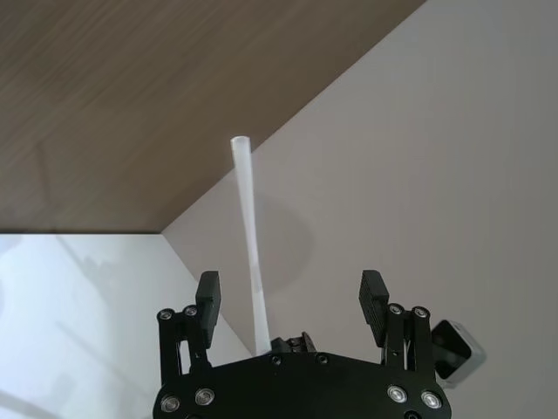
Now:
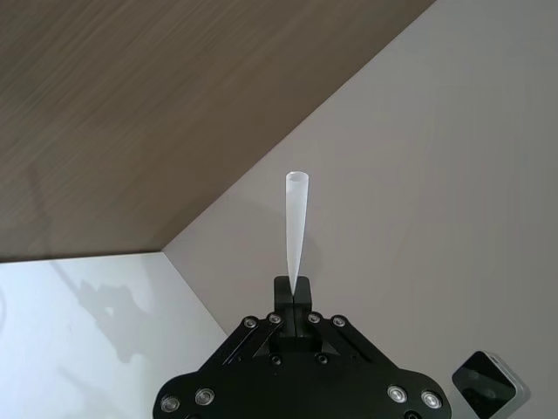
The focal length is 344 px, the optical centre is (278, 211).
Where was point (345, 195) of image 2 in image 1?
[337, 184]
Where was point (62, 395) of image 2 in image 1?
[65, 353]
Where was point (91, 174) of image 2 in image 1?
[94, 153]
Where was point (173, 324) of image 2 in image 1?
[169, 301]
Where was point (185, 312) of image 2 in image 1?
[181, 292]
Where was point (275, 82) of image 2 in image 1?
[269, 73]
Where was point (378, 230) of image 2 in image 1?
[367, 218]
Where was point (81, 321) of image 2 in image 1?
[83, 291]
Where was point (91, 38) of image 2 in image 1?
[97, 28]
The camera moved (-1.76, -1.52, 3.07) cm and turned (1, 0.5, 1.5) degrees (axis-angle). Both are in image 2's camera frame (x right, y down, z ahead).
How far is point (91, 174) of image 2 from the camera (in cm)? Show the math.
In image 1: (94, 153)
Lens distortion: small
Without the rotation = (94, 153) rotated by (-1, -0.5, -1.5) degrees = (89, 164)
Parallax in y = 164 - 174 = -10 px
Pixels from centre = 164 - 211 = -47 px
Depth = (focal length * move down - pixels from centre * move ahead) / parallax = (344 * (-1.52) - (-47) * 3.07) / (-10) = (-522.88 - (-144.29)) / (-10) = -378.59 / (-10) = 37.9 cm
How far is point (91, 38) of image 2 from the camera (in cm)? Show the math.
In image 1: (97, 28)
Lens distortion: small
Without the rotation = (97, 28) rotated by (-1, -0.5, -1.5) degrees = (90, 40)
Parallax in y = 40 - 38 = 2 px, too small to triangulate
Depth by eye ~ 24.6 cm
